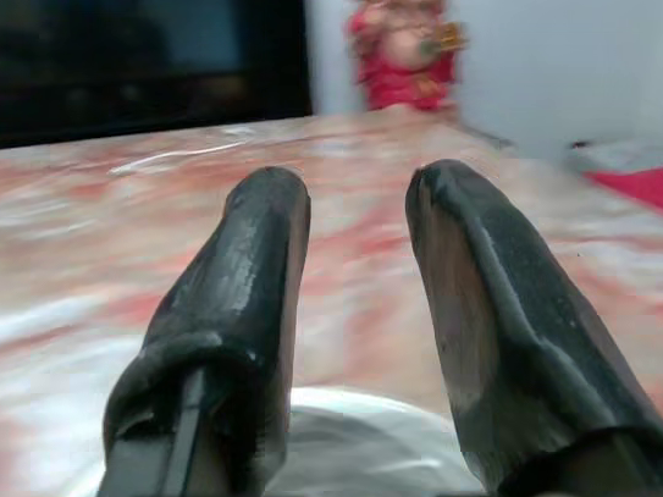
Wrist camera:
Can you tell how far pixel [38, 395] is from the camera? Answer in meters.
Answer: 0.280 meters
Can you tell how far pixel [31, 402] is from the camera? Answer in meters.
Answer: 0.275 meters
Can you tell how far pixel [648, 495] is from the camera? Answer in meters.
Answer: 0.055 meters
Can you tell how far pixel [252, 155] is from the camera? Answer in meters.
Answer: 0.729 meters
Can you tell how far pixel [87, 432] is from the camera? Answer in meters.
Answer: 0.252 meters
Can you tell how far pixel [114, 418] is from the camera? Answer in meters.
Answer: 0.067 meters
